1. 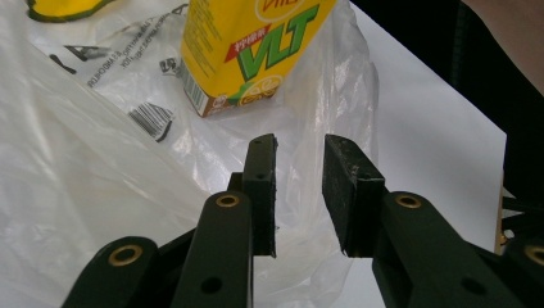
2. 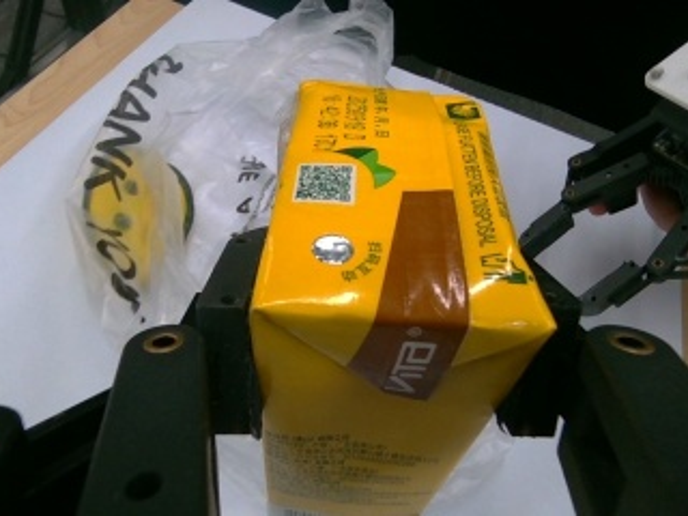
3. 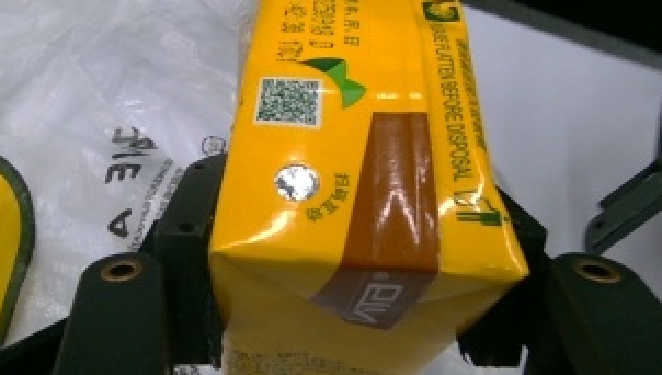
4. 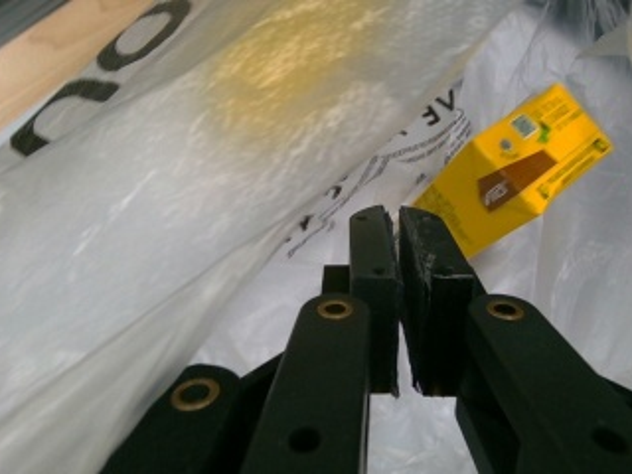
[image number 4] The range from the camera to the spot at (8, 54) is 29 cm.
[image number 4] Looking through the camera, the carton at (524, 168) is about 16 cm away.
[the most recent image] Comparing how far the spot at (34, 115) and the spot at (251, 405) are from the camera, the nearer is the spot at (251, 405).
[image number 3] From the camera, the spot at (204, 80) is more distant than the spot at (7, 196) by 5 cm.
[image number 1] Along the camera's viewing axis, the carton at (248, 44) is 14 cm out.
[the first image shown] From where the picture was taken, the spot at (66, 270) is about 12 cm away.
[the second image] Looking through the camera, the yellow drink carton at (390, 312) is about 7 cm away.
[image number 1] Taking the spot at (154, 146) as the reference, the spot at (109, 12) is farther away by 3 cm.
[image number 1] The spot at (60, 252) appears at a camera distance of 13 cm.
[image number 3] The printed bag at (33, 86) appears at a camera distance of 21 cm.
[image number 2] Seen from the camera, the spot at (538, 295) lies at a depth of 7 cm.
